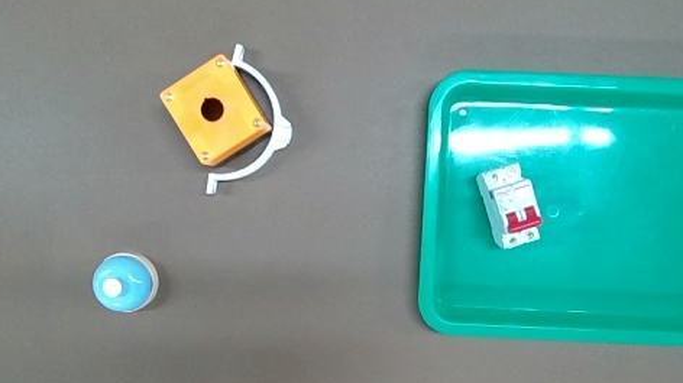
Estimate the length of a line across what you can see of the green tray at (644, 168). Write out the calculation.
Real size: about 26.0 cm
Opposite edges: (589, 339), (601, 76)
Size in the image = sqrt((601 - 589)^2 + (339 - 76)^2) = 263 px
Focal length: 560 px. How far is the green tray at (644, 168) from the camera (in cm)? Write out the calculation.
Distance = focal length * real size / size in the image = 560 * 26.0 / 263 = 55.4 cm
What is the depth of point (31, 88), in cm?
58.2
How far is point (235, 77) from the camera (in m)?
0.512
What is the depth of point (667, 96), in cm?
54.1
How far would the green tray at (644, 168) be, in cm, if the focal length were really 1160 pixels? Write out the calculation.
Distance = focal length * real size / size in the image = 1160 * 26.0 / 263 = 114.7 cm
